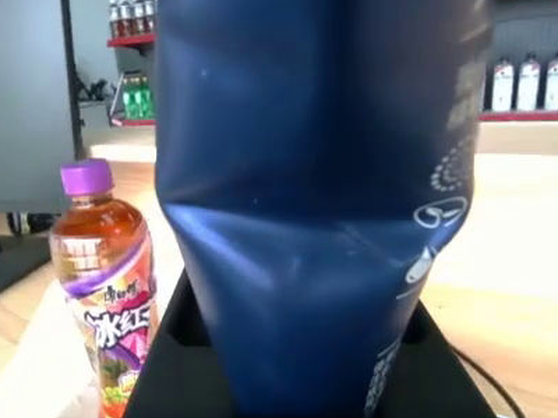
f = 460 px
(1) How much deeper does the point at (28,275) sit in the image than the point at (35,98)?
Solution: 15.1 cm
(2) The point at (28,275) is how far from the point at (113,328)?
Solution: 48.4 cm
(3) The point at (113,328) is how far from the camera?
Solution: 29.7 cm
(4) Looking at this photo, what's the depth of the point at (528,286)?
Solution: 50.7 cm
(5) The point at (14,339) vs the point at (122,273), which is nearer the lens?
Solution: The point at (122,273)
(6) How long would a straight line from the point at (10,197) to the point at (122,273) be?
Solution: 40.3 cm
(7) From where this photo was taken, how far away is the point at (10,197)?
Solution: 59.2 cm
